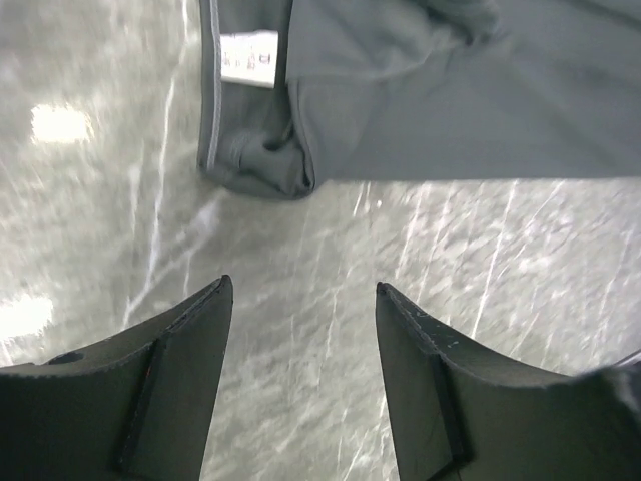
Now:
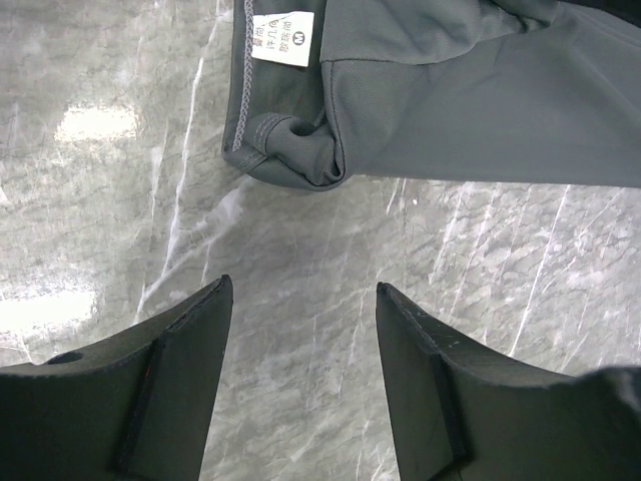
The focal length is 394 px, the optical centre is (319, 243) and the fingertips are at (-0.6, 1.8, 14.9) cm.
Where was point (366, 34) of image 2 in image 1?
[327, 53]
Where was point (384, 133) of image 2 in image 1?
[348, 144]
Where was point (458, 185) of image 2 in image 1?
[417, 186]
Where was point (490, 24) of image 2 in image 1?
[439, 39]
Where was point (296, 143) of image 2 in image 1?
[268, 157]
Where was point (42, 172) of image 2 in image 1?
[22, 196]
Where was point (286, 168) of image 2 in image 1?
[261, 181]
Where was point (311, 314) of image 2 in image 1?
[289, 313]
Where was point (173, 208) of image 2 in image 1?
[153, 223]
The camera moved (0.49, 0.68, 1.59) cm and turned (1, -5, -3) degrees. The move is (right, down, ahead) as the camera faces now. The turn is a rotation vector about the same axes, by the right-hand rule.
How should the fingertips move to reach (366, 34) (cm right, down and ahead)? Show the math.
Match in image 1: (327, 53)
Lens distortion: small
Without the rotation = (327, 53) rotated by (-1, 5, 3) degrees = (371, 62)
Parallax in y = 62 - 34 = 28 px
Pixels from centre = 62 - 243 = -181 px
Depth = (focal length * move down - pixels from centre * move ahead) / parallax = (394 * 0.68 - (-181) * 1.59) / 28 = (267.92 - (-287.79)) / 28 = 555.71 / 28 = 19.8 cm
Right of the camera = (x - centre x) * depth / focal length = (366 - 319) * 19.8 / 394 = 2.4 cm
Down from the camera = (y - centre y) * depth / focal length = (34 - 243) * 19.8 / 394 = -10.5 cm
Offset = (right, down, depth) - fingertips = (2.4, -10.5, 19.8) - (-0.6, 1.8, 14.9) = (3.0, -12.3, 4.9) cm
If I closed now, would that point be between the fingertips? no
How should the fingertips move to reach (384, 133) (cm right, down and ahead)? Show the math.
Match in image 1: (348, 144)
Lens distortion: small
Without the rotation = (348, 144) rotated by (-1, 5, 3) degrees = (388, 153)
Parallax in y = 153 - 133 = 20 px
Pixels from centre = 153 - 243 = -90 px
Depth = (focal length * move down - pixels from centre * move ahead) / parallax = (394 * 0.68 - (-90) * 1.59) / 20 = (267.92 - (-143.1)) / 20 = 411.02 / 20 = 20.6 cm
Right of the camera = (x - centre x) * depth / focal length = (384 - 319) * 20.6 / 394 = 3.4 cm
Down from the camera = (y - centre y) * depth / focal length = (133 - 243) * 20.6 / 394 = -5.8 cm
Offset = (right, down, depth) - fingertips = (3.4, -5.8, 20.6) - (-0.6, 1.8, 14.9) = (4.0, -7.6, 5.7) cm
If I closed now, would that point be between the fingertips? no
